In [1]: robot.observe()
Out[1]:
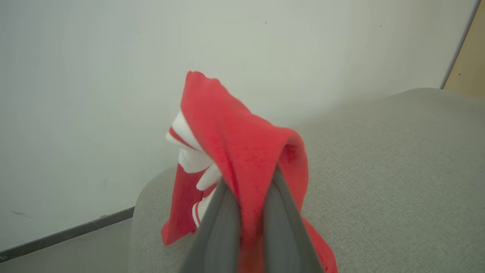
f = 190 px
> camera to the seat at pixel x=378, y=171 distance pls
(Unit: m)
approx. 0.342 m
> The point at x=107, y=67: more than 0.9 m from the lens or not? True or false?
false
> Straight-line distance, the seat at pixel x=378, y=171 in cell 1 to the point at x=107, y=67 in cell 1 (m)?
approx. 0.666 m
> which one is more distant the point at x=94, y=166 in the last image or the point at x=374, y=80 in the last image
the point at x=374, y=80 in the last image
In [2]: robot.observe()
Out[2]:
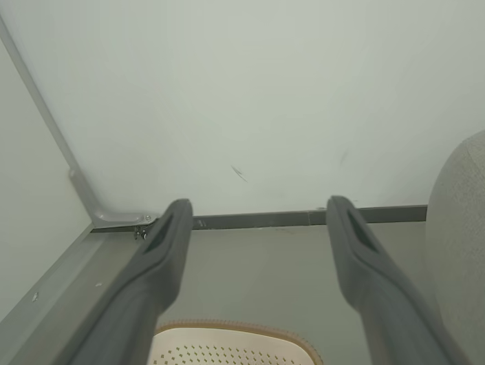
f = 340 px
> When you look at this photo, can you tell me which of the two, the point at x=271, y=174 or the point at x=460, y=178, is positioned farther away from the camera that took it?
the point at x=271, y=174
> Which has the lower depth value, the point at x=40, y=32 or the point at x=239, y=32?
the point at x=239, y=32
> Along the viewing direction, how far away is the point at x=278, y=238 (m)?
approx. 0.913 m
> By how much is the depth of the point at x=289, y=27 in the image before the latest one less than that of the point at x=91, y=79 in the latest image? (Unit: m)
0.245 m
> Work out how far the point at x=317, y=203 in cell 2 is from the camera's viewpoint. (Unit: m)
approx. 0.887 m
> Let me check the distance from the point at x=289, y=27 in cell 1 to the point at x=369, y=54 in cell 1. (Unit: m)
approx. 0.453 m
